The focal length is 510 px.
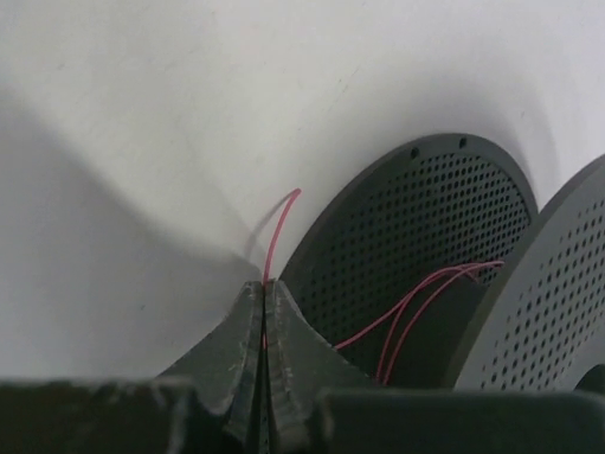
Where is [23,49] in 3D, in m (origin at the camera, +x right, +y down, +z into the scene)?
(-0.058, -0.037, 0.101)

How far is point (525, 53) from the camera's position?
23.5 centimetres

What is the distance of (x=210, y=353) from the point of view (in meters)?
0.089

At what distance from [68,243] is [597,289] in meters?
0.149

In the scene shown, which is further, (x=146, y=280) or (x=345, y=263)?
(x=345, y=263)

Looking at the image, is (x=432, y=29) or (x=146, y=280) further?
(x=432, y=29)

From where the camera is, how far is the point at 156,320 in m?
0.135

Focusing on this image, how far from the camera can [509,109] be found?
0.236 m

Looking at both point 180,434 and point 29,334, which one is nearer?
point 180,434

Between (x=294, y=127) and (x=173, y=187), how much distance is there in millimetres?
43

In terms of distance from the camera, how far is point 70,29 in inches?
4.18

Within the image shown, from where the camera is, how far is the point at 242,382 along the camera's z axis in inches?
3.03

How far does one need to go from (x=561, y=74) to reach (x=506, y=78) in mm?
55

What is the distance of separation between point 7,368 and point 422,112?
0.516ft

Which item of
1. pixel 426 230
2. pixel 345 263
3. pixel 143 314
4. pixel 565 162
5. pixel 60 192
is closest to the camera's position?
pixel 60 192

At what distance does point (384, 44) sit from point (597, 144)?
0.663 feet

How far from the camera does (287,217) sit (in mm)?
158

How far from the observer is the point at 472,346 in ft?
0.374

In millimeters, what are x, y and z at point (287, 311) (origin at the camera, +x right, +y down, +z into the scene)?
(-4, 19, 115)

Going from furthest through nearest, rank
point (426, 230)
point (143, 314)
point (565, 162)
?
point (565, 162), point (426, 230), point (143, 314)

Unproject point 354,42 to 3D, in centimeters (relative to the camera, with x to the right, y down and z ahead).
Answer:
(1.6, -5.9, 16.3)

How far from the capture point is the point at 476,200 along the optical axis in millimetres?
221

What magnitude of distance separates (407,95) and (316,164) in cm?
4.9
